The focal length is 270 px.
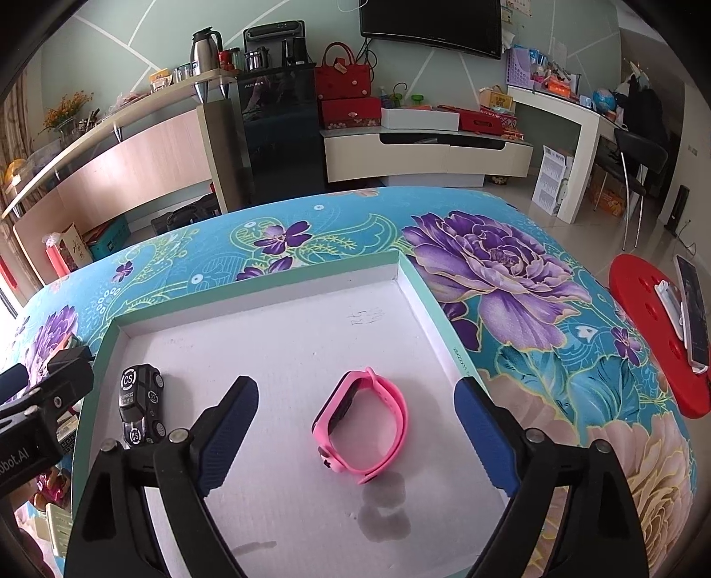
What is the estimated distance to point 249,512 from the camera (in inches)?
4.58

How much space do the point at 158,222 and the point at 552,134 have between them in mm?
2728

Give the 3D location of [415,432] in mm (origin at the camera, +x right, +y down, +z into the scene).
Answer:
(37, 77, 150)

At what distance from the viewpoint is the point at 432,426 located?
0.498 ft

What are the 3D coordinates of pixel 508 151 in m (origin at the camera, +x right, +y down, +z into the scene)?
(0.926, -0.927, 1.248)

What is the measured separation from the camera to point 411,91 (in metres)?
1.215

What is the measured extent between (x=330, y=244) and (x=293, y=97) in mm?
996

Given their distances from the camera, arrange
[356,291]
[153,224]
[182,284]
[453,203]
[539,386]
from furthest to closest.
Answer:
[153,224] → [453,203] → [182,284] → [356,291] → [539,386]

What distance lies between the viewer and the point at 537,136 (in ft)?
4.623

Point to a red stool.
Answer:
(653, 324)

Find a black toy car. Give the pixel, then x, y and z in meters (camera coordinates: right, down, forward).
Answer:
[140,407], at (-0.149, 0.071, 0.137)

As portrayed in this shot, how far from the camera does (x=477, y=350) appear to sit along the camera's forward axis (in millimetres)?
189

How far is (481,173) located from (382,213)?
4.598 ft

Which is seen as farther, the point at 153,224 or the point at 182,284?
the point at 153,224

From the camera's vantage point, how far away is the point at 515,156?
1279 mm

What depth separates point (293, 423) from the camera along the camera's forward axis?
15.8 cm

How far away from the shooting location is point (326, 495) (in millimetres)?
126

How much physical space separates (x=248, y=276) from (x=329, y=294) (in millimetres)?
92

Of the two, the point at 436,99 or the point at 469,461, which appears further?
the point at 436,99

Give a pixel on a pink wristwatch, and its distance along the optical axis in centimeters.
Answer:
(362, 422), 15.7 centimeters
